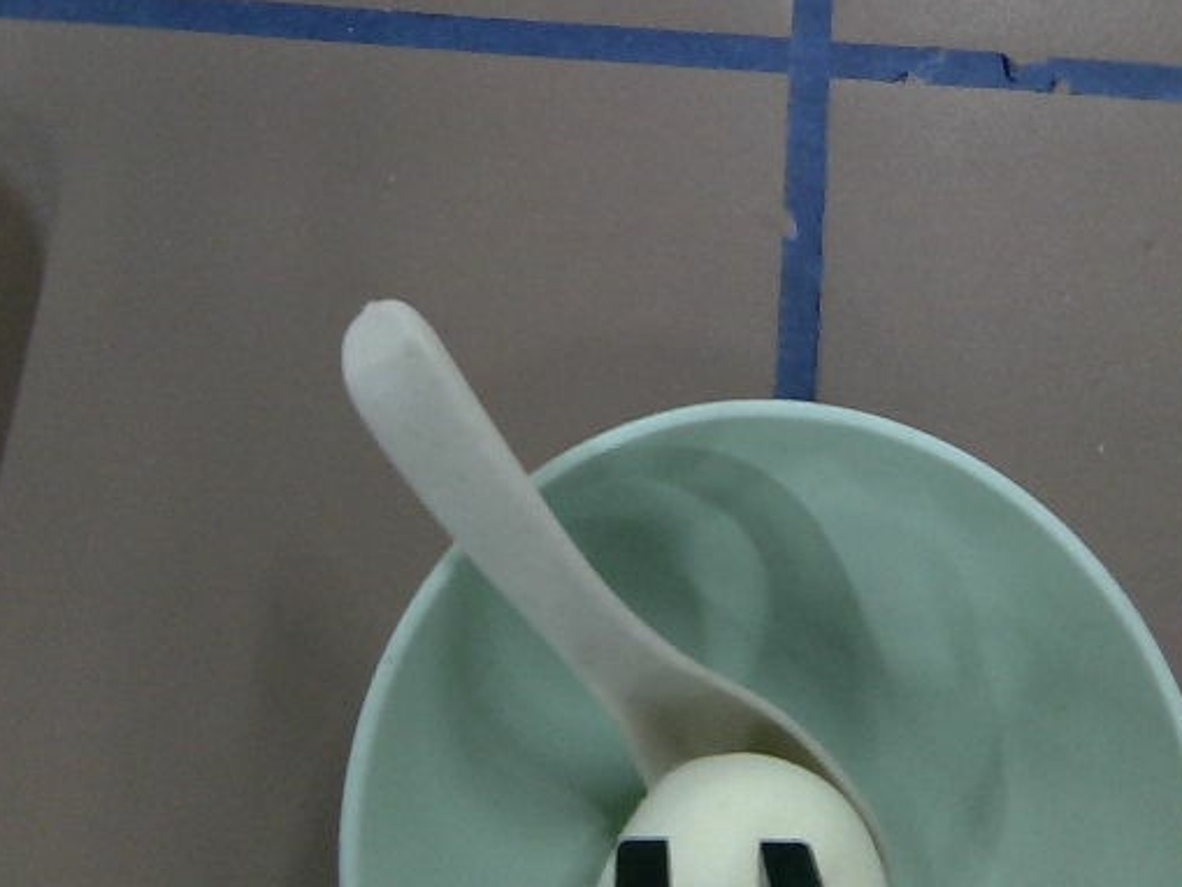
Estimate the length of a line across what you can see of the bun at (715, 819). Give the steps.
True size ~ 3.7 cm
Edge pixels: (630, 819), (858, 819)
Size in the image = 858 - 630 = 228 px
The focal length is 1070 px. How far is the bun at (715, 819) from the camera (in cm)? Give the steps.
Depth = focal length * true size / size in the image = 1070 * 3.7 / 228 = 17.4 cm
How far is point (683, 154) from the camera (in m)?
0.255
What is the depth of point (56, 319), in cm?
24.6
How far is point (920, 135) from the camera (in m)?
0.256
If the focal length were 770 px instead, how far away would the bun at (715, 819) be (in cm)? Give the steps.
Depth = focal length * true size / size in the image = 770 * 3.7 / 228 = 12.5 cm
